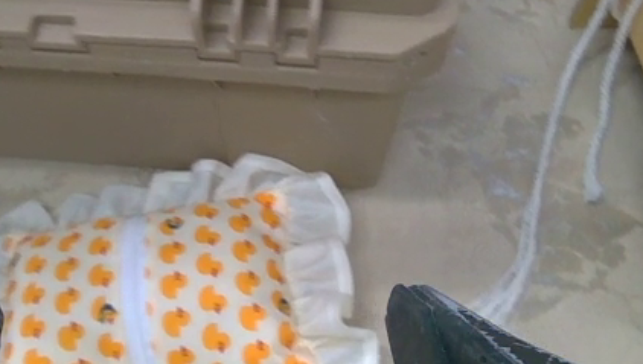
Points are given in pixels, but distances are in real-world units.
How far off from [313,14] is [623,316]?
297 millimetres

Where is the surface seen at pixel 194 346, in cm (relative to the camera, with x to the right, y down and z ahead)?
(-7.3, 9.3, 36.4)

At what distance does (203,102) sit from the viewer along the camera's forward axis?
15.35 inches

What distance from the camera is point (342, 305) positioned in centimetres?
39.8

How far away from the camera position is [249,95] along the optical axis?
380mm

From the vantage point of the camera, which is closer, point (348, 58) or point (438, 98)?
point (348, 58)

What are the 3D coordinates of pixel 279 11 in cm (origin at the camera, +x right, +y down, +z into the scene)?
(-2.1, -8.1, 31.0)

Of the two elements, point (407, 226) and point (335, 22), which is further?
point (407, 226)

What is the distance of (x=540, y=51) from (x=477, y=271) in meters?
0.210

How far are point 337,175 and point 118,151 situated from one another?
0.515 feet

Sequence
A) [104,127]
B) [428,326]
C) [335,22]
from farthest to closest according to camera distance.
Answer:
1. [104,127]
2. [335,22]
3. [428,326]

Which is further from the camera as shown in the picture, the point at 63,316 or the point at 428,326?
the point at 63,316

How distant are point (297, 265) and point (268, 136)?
8.4 centimetres

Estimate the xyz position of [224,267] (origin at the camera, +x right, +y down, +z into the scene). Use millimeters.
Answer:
(-58, 51, 385)

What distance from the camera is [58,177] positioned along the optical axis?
47.7 cm

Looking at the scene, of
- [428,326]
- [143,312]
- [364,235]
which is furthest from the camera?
[364,235]

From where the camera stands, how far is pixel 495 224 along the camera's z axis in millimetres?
478

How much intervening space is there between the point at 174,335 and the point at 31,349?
8.4 cm

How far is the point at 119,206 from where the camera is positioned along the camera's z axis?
0.450 m

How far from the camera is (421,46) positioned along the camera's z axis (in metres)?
0.317

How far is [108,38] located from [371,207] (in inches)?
9.22

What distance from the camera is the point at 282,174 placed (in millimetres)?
444

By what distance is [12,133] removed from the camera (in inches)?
17.30
